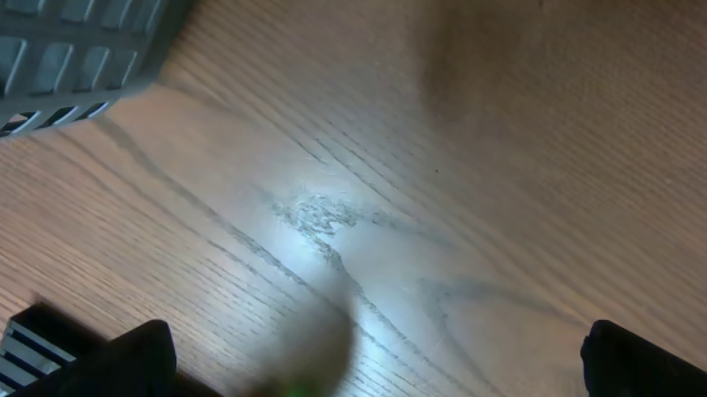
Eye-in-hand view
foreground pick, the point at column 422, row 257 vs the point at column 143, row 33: the point at column 143, row 33
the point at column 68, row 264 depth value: 30.2 centimeters
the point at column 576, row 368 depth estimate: 26.7 centimeters
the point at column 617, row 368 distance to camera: 8.0 centimeters
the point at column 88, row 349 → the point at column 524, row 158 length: 32.3 centimeters
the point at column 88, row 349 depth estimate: 30.9 centimeters
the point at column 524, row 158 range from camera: 24.2 centimeters
